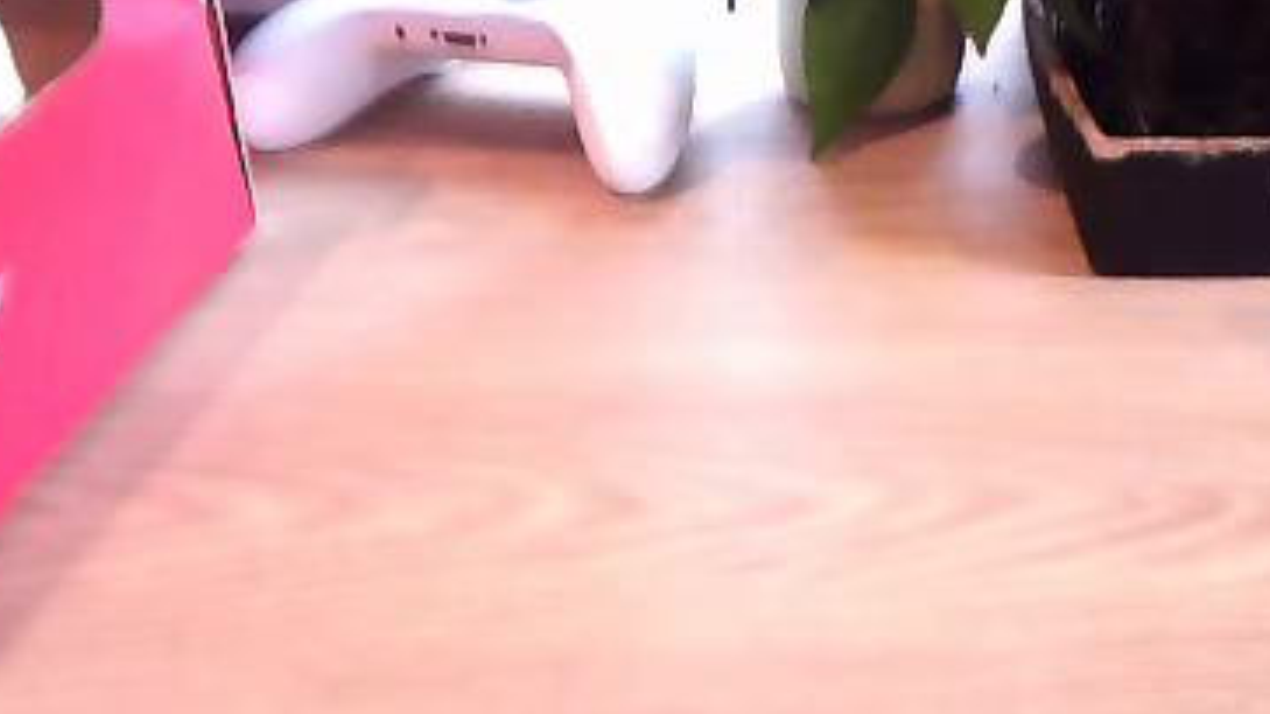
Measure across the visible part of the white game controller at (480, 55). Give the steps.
Actual size ≈ 14.6 cm
Edge pixels: (253, 28), (691, 81)
Size in the image = sqrt((691 - 253)^2 + (81 - 28)^2) = 441 px
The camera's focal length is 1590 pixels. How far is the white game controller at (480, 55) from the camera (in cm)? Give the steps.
Distance from the camera = focal length * actual size / size in the image = 1590 * 14.6 / 441 = 52.6 cm
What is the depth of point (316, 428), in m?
0.390
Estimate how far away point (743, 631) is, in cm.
32.5
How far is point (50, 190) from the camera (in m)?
0.362
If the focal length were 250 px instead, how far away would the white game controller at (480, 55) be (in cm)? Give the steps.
Distance from the camera = focal length * actual size / size in the image = 250 * 14.6 / 441 = 8.3 cm
